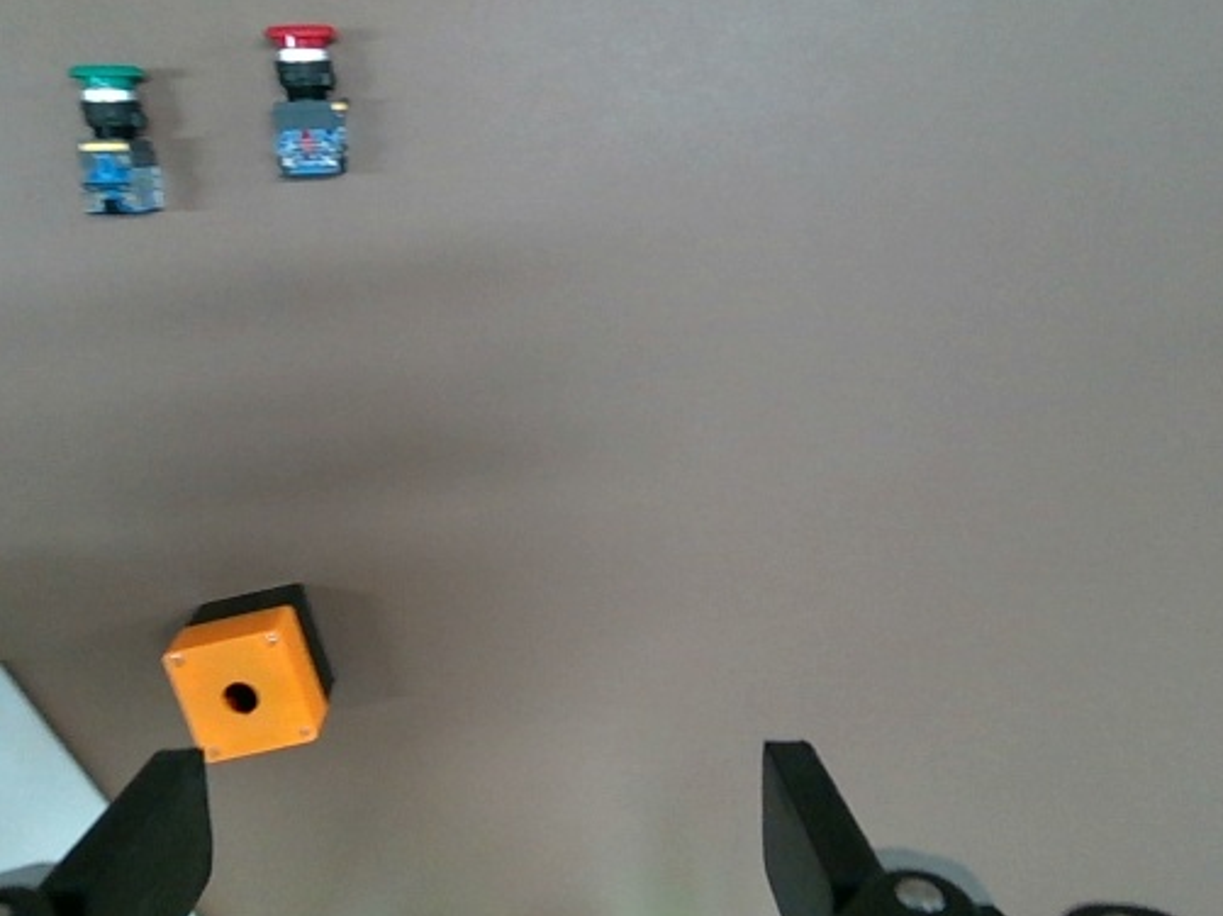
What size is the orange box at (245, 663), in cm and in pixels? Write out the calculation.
Actual size ~ 9.9 cm
Edge pixels: (225, 600), (274, 748)
Apparent size = sqrt((274 - 225)**2 + (748 - 600)**2) = 156 px
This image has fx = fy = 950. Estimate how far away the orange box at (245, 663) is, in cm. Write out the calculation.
Distance from the camera = focal length * actual size / apparent size = 950 * 9.9 / 156 = 60.3 cm
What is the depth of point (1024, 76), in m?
0.531
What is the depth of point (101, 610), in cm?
61.4
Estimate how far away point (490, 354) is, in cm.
57.1
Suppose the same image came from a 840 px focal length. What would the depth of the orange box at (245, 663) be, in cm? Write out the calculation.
Distance from the camera = focal length * actual size / apparent size = 840 * 9.9 / 156 = 53.3 cm
